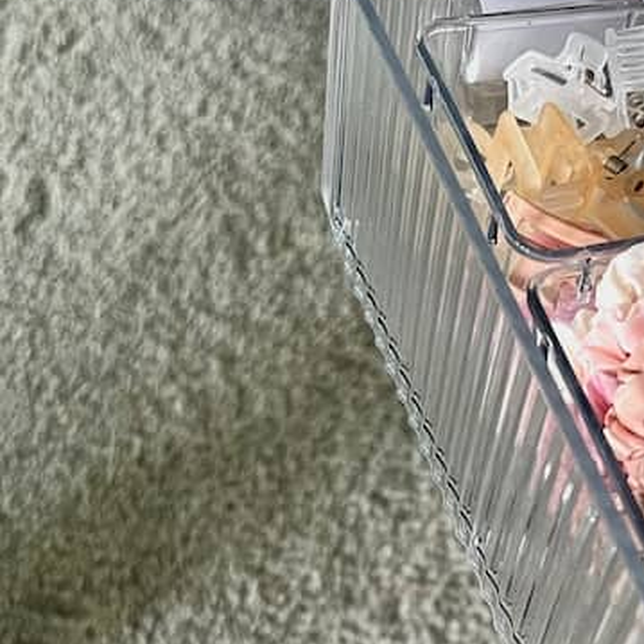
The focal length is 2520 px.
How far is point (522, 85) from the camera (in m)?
1.129
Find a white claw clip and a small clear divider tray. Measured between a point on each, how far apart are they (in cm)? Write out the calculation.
White claw clip: at (564, 87), depth ≈ 113.1 cm
Small clear divider tray: at (610, 155), depth ≈ 113.2 cm
Gap across the image ≈ 3.7 cm
Depth gap = 113.2 − 113.1 = 0.1 cm
Distance = √(gap across the image² + depth gap²) = √(3.7² + 0.1²) = 3.7 cm
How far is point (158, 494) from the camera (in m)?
1.475
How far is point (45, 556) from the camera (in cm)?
144.5
